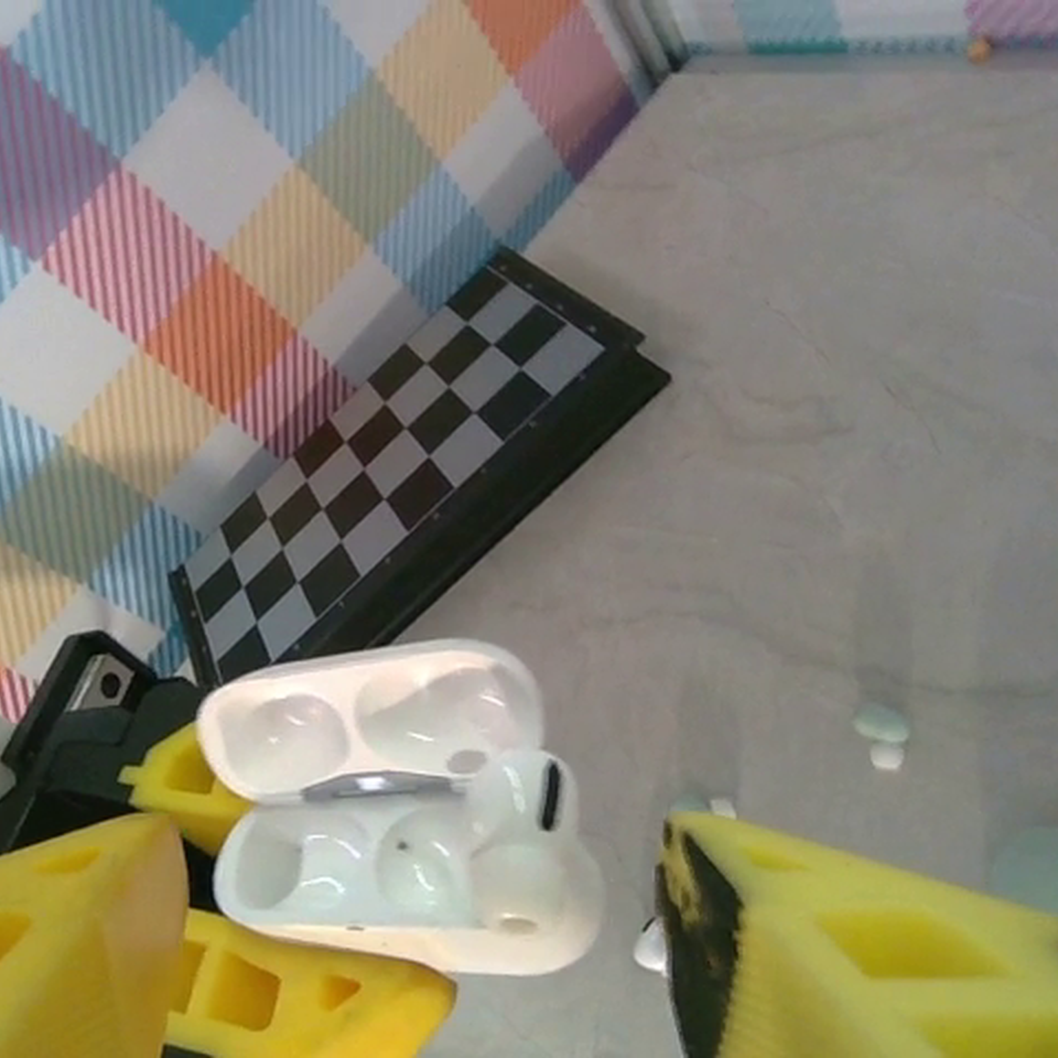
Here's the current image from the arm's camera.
### Relative to the white charging case at pixel column 355, row 750, which way is the white earbud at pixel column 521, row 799 in the photo: right or left?
Right.

### Is the white earbud narrow enough to fit in the gripper, which opens to 1.3 in?
Yes.

